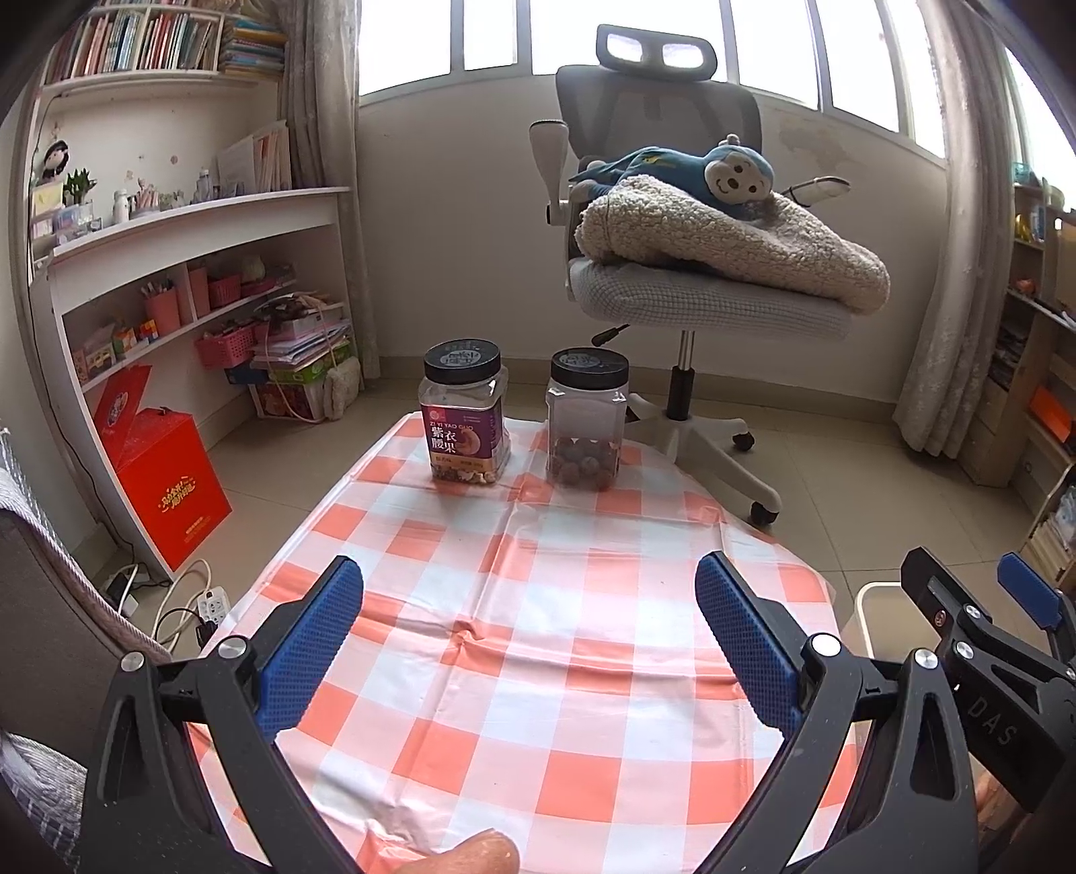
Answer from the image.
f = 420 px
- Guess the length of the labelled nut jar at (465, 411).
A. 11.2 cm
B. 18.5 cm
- B. 18.5 cm
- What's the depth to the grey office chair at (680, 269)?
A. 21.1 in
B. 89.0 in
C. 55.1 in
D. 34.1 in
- A. 21.1 in
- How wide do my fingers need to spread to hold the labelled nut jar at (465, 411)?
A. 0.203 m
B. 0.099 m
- B. 0.099 m
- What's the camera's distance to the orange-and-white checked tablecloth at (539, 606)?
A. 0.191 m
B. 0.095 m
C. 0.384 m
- C. 0.384 m
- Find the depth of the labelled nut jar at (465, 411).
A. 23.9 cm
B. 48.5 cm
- B. 48.5 cm
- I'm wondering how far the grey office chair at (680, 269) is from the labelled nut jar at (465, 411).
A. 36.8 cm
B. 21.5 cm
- A. 36.8 cm
